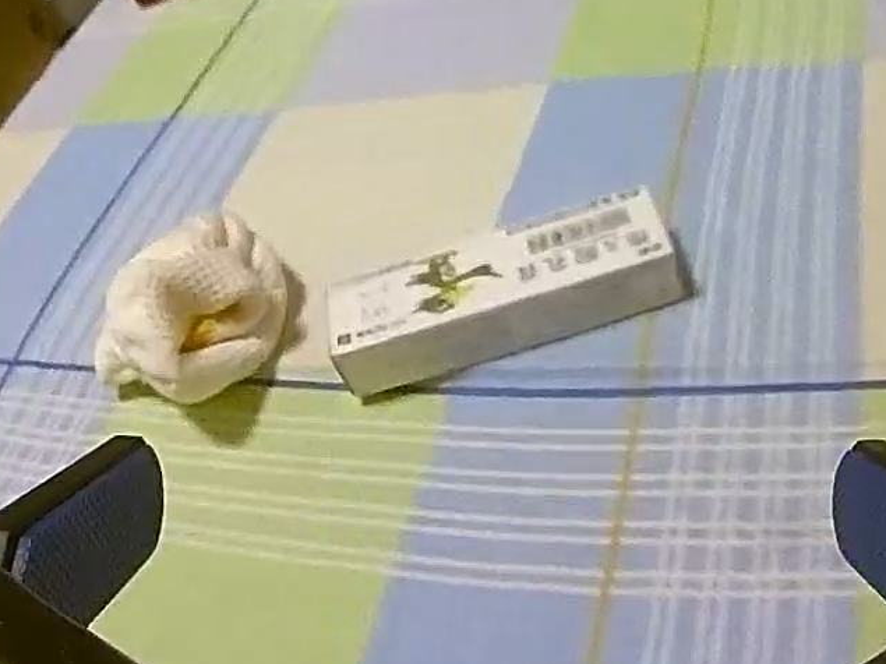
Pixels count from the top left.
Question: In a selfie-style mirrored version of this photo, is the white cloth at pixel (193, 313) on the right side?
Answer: Yes.

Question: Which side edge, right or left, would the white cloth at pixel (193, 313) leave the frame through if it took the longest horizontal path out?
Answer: Right.

